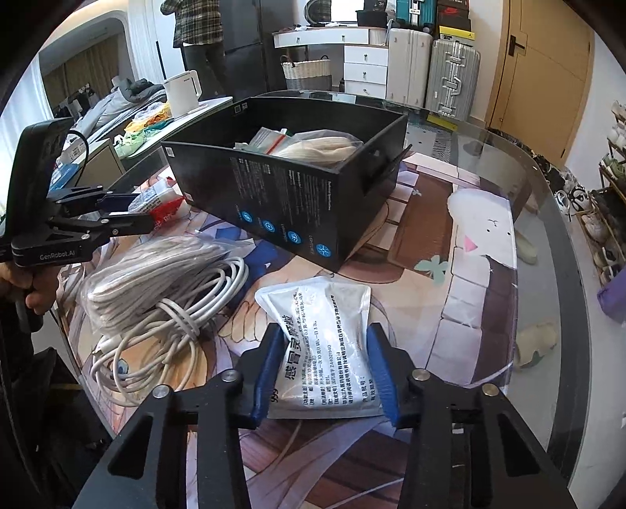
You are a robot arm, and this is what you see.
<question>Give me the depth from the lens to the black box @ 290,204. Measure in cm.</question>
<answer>Maybe 12.8 cm.</answer>
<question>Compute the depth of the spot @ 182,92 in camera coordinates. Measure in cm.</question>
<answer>Somewhere near 71.8 cm.</answer>
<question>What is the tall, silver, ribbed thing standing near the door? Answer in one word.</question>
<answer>Suitcase</answer>
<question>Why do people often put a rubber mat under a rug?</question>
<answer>It helps keep the rug from slipping on a smooth floor.</answer>
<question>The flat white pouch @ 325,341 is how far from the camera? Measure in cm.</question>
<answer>I'd say 11.1 cm.</answer>
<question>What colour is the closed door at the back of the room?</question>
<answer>The door is a light brown, tan colour.</answer>
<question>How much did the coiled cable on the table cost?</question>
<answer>Can't tell from the photo.</answer>
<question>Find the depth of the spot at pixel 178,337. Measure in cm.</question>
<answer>I'd say 11.8 cm.</answer>
